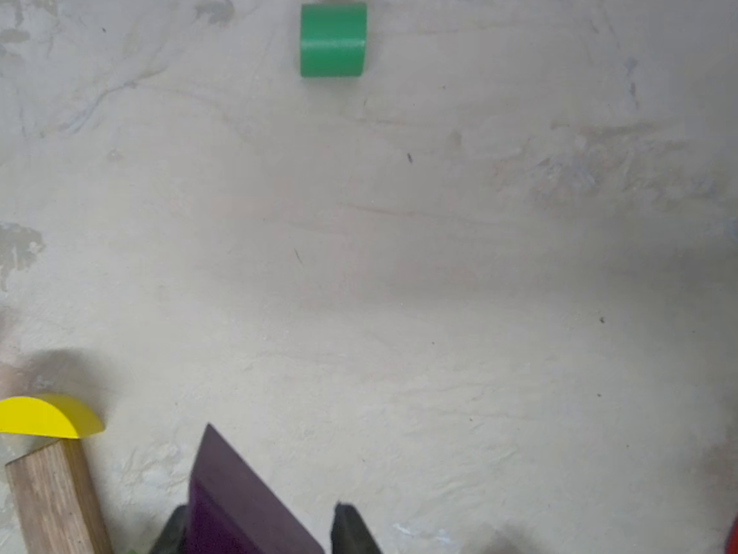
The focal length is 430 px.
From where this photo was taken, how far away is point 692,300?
I'd say 23.3 centimetres.
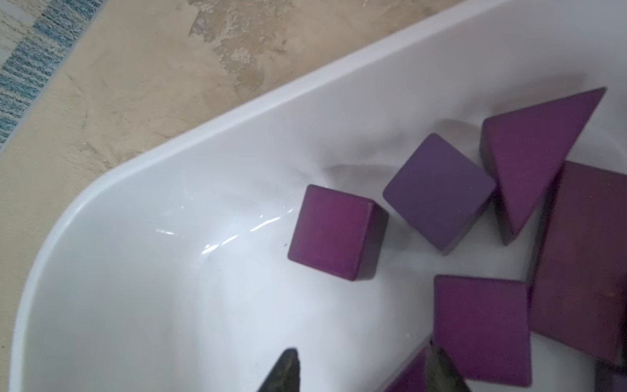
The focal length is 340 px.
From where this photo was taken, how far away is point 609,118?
I'd say 11.6 centimetres.
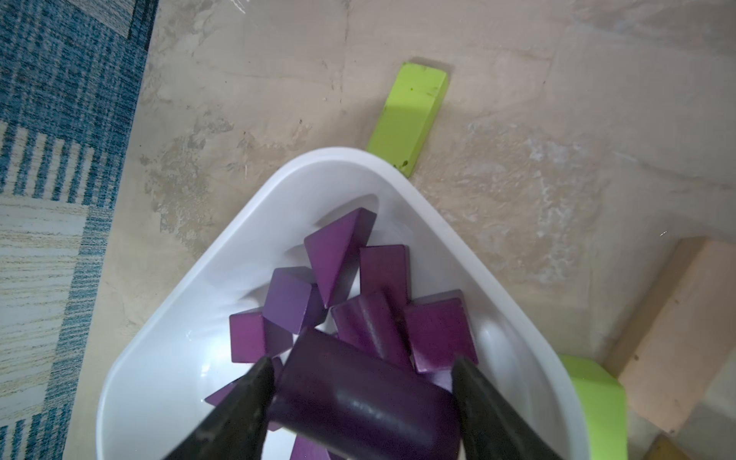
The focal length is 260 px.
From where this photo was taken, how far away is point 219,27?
I'd say 25.4 centimetres.
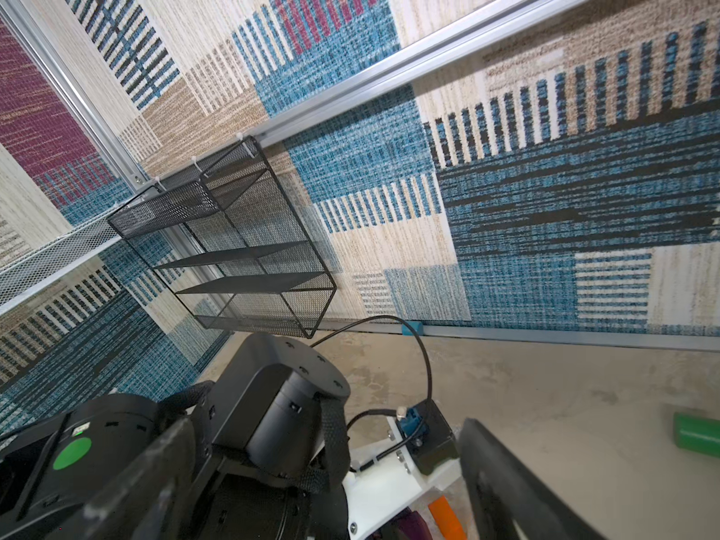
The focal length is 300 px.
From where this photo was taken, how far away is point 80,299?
I'd say 56.0 centimetres.
